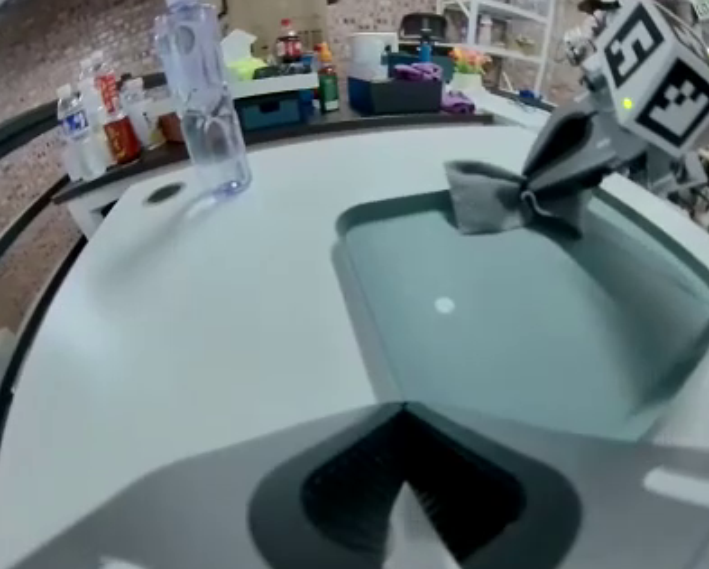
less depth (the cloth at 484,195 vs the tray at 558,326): The tray.
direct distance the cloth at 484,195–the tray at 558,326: 13.5 cm.
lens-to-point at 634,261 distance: 17.0 cm.
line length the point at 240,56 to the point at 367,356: 74.1 cm.
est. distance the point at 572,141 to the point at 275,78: 56.3 cm.
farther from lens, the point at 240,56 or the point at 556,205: The point at 240,56.
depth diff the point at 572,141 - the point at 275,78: -28.9 cm.
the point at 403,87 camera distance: 56.5 cm.
